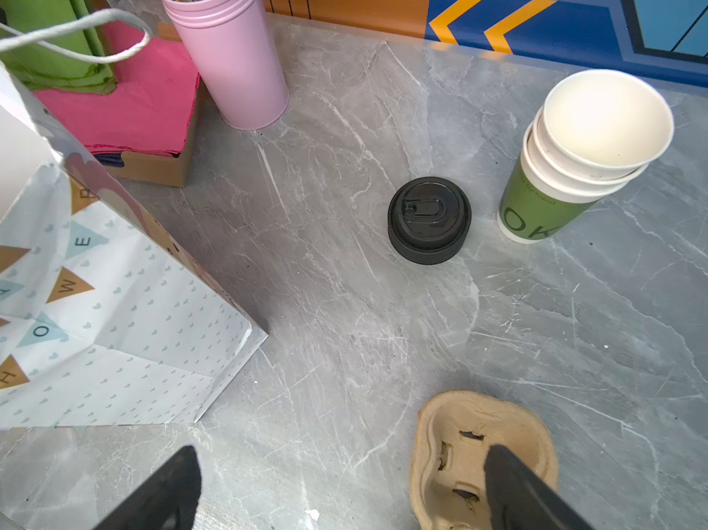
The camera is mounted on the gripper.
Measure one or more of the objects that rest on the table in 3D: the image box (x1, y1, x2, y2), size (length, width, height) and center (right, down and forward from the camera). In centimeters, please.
1. black plastic cup lid: [388, 177, 471, 265], [8.4, 8.2, 4.4], [8.1, -4.0, 36.6] cm

